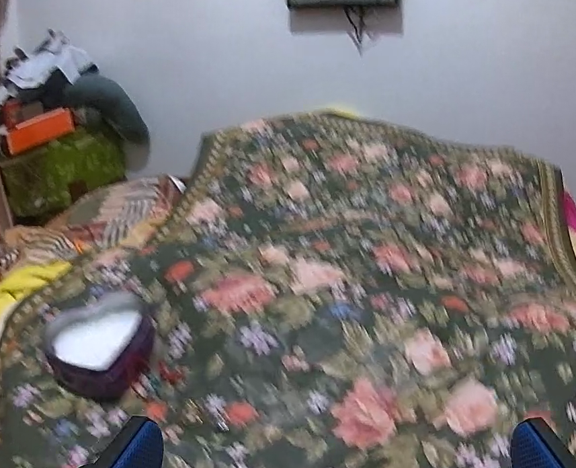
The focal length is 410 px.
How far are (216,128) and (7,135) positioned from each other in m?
0.892

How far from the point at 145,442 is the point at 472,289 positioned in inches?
19.32

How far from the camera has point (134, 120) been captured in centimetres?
170.2

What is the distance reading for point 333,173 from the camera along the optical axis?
79.8 centimetres

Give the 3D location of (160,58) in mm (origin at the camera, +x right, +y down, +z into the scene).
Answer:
(-560, -777, 1640)

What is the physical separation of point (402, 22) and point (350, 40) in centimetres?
20.1

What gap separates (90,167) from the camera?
1.641 m

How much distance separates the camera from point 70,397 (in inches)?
11.25

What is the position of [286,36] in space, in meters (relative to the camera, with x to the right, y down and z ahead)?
(-0.022, -0.766, 1.480)

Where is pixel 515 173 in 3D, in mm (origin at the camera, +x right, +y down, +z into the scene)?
(453, -140, 749)

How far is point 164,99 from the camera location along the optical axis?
67.91 inches

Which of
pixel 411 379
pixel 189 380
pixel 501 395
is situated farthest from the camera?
pixel 189 380

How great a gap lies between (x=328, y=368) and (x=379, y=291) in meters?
0.097

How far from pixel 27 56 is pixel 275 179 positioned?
5.070 feet

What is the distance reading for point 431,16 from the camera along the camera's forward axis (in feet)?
4.247

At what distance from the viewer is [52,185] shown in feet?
4.942

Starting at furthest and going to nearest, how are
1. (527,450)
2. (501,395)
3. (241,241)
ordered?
(241,241) → (501,395) → (527,450)

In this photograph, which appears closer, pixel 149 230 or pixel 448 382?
pixel 448 382

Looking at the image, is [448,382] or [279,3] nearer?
[448,382]

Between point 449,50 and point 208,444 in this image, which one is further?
point 449,50

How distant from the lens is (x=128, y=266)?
1.454 feet

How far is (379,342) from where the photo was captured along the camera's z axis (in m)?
0.298

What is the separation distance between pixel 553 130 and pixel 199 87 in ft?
4.648
